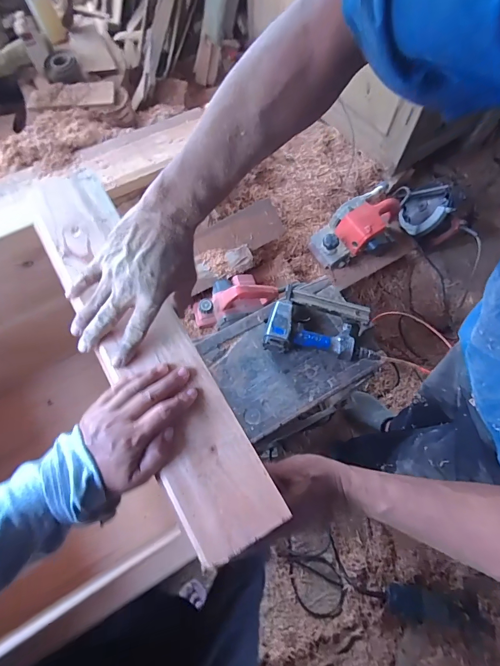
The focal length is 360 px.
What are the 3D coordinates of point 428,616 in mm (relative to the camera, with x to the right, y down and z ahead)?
(530, 843, 1062)

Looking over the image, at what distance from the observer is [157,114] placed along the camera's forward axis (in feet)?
4.93

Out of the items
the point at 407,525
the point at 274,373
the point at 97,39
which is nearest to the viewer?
the point at 407,525

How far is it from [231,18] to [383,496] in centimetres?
206.4

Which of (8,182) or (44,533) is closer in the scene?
(44,533)

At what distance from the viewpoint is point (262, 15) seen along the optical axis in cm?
146.0

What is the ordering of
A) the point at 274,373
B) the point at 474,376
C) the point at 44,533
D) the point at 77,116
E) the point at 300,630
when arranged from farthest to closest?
the point at 77,116
the point at 300,630
the point at 274,373
the point at 474,376
the point at 44,533

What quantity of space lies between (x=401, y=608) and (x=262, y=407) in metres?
0.82

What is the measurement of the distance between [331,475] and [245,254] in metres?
0.85

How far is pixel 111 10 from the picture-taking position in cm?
208.4

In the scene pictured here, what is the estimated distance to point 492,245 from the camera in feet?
4.73

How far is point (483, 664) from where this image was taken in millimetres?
1029

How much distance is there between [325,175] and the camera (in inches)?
55.84

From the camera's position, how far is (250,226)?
1150 millimetres

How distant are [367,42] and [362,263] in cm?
104.6

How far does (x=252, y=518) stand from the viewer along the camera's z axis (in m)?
0.33

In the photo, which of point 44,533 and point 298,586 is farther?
point 298,586

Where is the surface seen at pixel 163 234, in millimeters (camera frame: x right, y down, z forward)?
(-81, -92, 335)

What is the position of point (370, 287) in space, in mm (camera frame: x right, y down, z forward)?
(451, -172, 1346)

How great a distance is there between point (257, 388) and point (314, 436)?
51.1 centimetres

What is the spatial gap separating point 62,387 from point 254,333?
0.44 m

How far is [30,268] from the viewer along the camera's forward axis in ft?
1.74

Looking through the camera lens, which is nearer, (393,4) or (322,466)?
(393,4)
